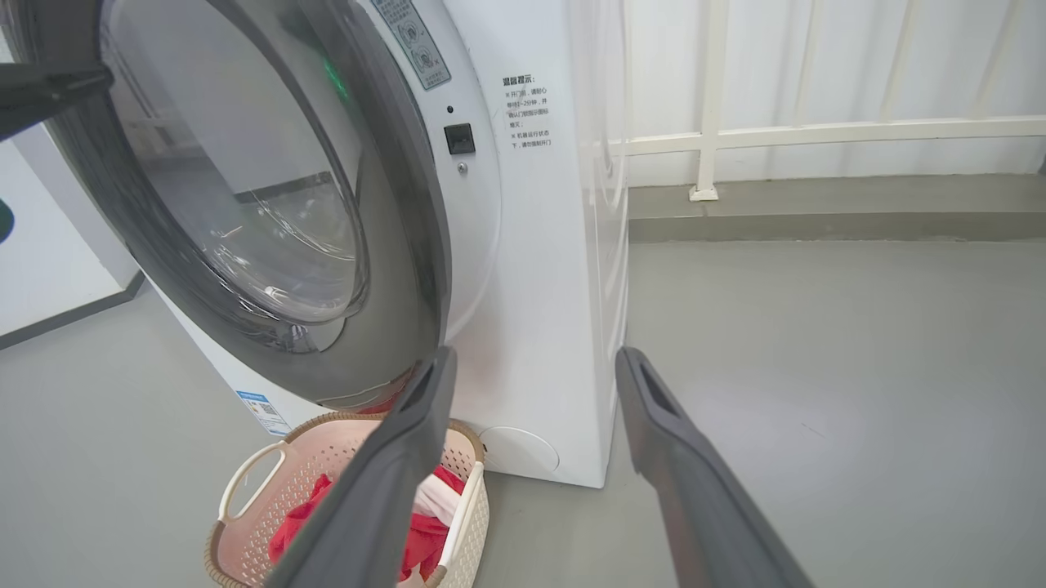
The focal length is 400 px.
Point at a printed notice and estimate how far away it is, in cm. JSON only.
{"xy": [528, 123], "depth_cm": 28.7}
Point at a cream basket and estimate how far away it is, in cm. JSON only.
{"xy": [317, 447], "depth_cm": 57.8}
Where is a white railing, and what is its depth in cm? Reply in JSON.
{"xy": [757, 135], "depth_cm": 105.2}
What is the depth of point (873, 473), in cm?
52.9
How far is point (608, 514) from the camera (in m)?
0.54
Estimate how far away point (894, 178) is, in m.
1.11
